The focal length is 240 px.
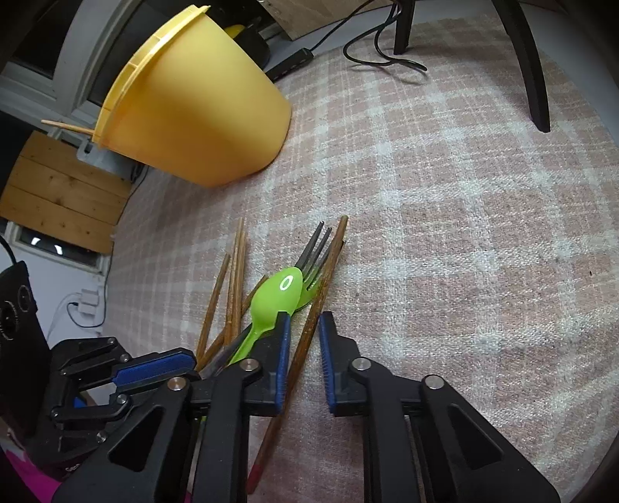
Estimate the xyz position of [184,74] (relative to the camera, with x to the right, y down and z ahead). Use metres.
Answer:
(-0.074, -0.111, 0.099)

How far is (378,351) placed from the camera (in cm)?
10.9

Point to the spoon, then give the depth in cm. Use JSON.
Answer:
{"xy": [277, 295], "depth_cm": 13.1}

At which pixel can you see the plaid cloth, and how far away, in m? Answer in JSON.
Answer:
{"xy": [445, 232], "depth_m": 0.105}

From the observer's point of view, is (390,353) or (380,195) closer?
(390,353)

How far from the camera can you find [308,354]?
0.426 feet

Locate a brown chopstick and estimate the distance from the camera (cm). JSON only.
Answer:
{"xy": [309, 328], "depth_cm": 12.8}

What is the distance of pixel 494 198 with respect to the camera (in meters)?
0.09

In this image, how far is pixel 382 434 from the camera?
0.155 feet

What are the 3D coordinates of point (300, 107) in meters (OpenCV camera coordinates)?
(-0.004, -0.142, 0.195)

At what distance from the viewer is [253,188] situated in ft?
0.64

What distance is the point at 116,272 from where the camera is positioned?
421mm

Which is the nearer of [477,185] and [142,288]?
[477,185]

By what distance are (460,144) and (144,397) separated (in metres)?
0.23

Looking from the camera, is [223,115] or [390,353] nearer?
[390,353]

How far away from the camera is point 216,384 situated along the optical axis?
0.221ft

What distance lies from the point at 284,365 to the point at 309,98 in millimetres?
223

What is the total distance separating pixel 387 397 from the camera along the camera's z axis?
0.201 feet

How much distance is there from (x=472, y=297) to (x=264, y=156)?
6.94 inches

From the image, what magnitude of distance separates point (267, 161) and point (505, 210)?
0.577ft
